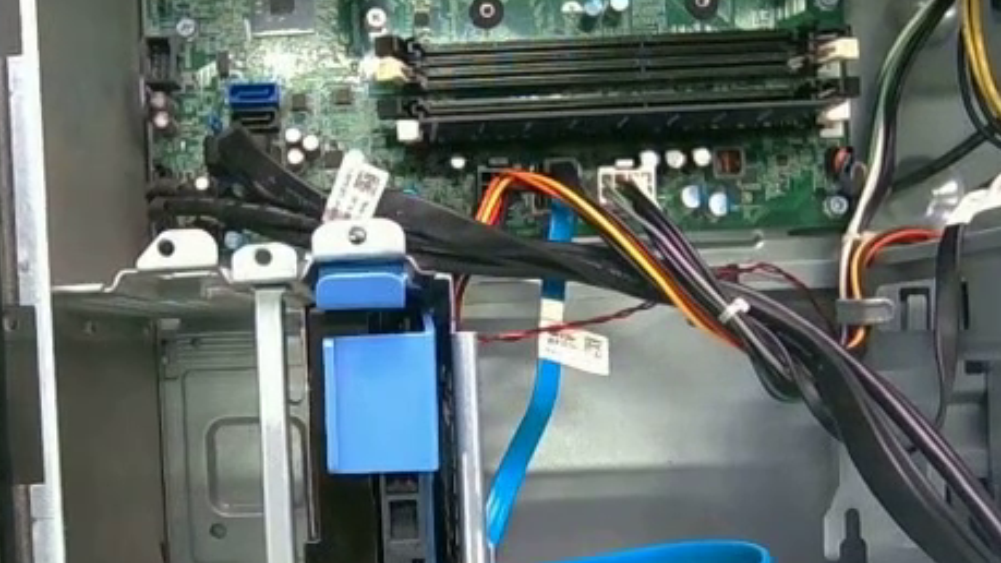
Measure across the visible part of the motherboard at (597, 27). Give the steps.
Real span ~ 24.3 cm
Edge pixels: (147, 27), (845, 27)
Span in pixels = 845 - 147 = 698 px
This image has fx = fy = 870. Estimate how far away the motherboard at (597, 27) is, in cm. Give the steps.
Distance from the camera = focal length * real span / span in pixels = 870 * 24.3 / 698 = 30.3 cm
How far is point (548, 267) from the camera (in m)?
0.25
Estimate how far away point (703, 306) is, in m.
0.25
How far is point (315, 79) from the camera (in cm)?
30.3
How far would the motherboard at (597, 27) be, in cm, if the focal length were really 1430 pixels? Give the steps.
Distance from the camera = focal length * real span / span in pixels = 1430 * 24.3 / 698 = 49.8 cm
